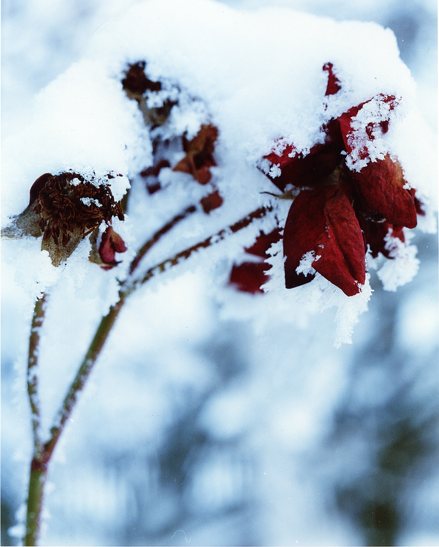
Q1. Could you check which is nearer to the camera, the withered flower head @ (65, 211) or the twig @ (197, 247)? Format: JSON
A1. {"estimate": "withered flower head"}

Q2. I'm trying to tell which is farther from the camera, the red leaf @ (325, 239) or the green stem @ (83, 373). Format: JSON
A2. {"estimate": "green stem"}

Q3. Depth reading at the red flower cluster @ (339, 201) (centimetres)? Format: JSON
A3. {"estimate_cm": 13.2}

